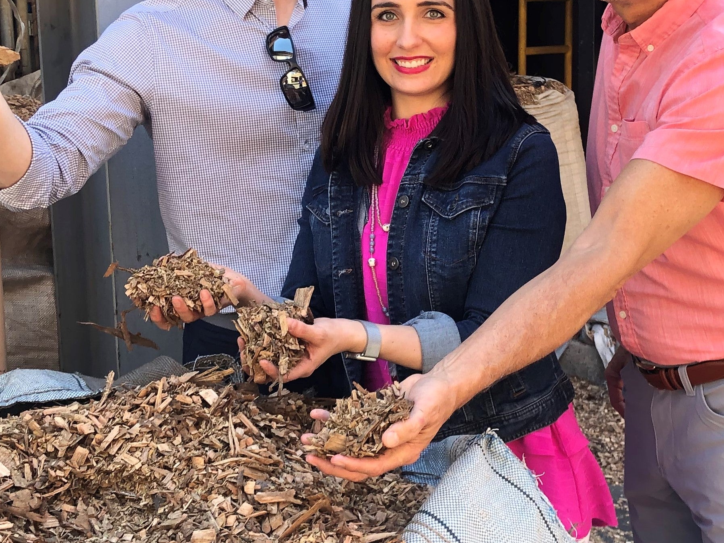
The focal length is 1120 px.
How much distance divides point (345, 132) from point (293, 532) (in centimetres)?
83

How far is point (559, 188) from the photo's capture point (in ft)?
7.06

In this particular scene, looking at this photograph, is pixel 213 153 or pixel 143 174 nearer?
pixel 213 153

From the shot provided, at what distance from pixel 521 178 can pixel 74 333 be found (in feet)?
6.02

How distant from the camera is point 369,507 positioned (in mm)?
1923

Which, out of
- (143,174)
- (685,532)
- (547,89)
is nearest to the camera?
(685,532)

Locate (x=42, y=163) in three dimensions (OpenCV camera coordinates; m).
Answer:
(-0.64, -0.22, 2.29)

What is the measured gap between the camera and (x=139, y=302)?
2.17m

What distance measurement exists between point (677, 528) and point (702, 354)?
0.47 meters

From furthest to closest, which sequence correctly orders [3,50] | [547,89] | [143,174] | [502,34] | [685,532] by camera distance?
[502,34] > [547,89] > [143,174] > [685,532] > [3,50]

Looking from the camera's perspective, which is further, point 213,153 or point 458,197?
point 213,153

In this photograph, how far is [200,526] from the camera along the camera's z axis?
71.2 inches

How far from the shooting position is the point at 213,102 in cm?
255

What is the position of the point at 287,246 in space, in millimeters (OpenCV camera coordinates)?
(-172, -58, 2620)

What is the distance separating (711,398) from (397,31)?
956 millimetres

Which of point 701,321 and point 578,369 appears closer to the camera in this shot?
point 701,321

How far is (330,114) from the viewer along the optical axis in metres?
2.29

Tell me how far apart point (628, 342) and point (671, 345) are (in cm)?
10

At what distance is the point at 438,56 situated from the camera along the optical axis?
7.04 ft

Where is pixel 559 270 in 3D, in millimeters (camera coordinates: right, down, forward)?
(338, -2, 1908)

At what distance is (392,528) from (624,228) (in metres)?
0.64

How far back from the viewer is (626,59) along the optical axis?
90.1 inches

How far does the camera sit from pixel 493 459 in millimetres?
1880
